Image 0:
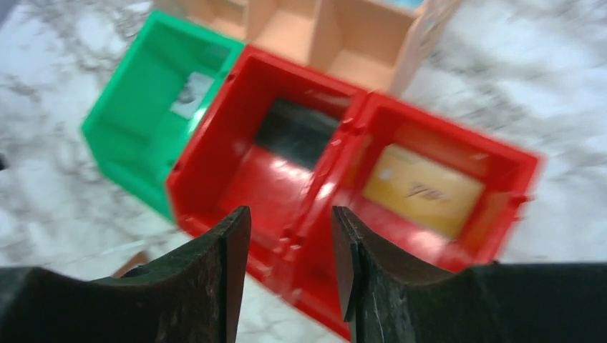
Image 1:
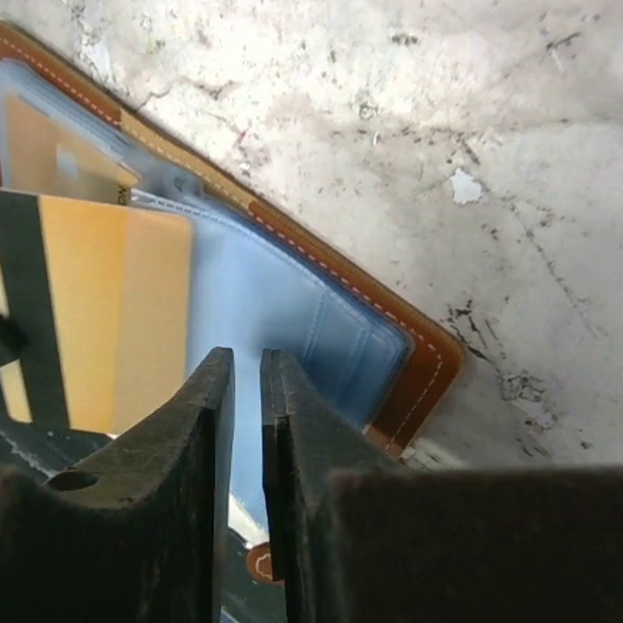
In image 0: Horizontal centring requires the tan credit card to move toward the left.
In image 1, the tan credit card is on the left.
